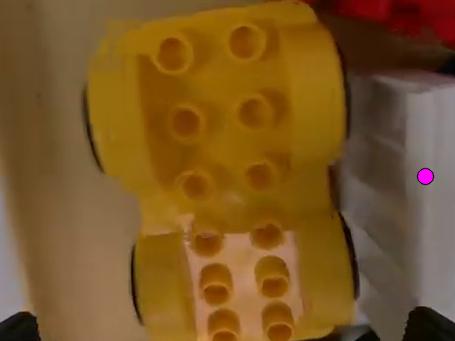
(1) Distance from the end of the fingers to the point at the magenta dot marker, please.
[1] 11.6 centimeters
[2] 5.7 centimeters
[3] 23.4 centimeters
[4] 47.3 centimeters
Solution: [2]
